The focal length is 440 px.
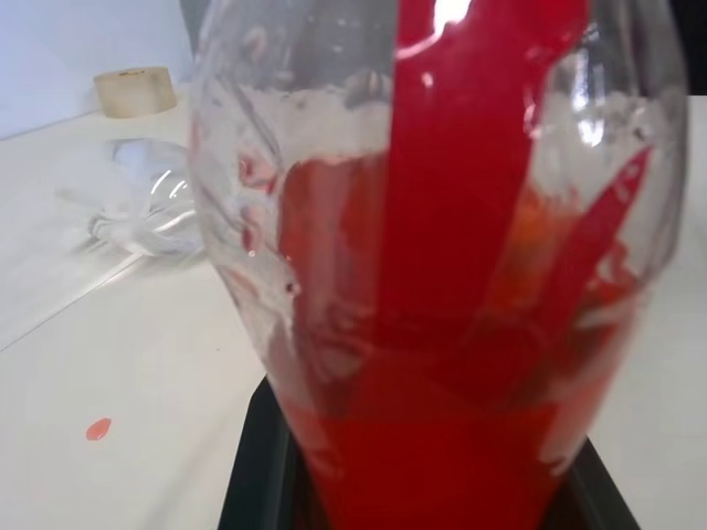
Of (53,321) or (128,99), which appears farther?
(128,99)

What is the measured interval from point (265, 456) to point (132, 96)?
0.682 m

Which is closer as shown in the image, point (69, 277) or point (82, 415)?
point (82, 415)

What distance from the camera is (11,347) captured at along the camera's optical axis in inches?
8.76

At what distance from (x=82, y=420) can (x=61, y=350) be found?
0.055 m

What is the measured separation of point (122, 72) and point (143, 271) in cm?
53.4

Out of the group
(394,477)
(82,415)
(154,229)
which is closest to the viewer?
(394,477)

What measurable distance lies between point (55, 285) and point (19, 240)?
8.5cm

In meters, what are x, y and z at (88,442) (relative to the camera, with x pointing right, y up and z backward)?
(-0.106, -0.070, -0.172)

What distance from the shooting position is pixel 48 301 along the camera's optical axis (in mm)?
254

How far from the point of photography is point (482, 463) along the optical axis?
0.055 metres

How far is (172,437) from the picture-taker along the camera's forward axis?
17.2cm

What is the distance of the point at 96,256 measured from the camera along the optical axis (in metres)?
0.292

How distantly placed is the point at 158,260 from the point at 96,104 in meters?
0.511

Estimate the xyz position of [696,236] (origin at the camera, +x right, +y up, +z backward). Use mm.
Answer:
(194, 17, -242)

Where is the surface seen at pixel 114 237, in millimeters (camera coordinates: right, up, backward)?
(-160, 19, -289)

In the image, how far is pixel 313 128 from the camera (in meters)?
0.211

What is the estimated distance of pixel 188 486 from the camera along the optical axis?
0.155 metres

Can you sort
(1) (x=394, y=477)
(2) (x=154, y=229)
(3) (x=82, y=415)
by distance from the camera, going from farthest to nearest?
(2) (x=154, y=229) > (3) (x=82, y=415) > (1) (x=394, y=477)

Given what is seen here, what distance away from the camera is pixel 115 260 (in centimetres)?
28.6

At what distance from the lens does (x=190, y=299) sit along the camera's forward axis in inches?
9.71

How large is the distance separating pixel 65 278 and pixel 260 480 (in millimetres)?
272

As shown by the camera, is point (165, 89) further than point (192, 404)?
Yes
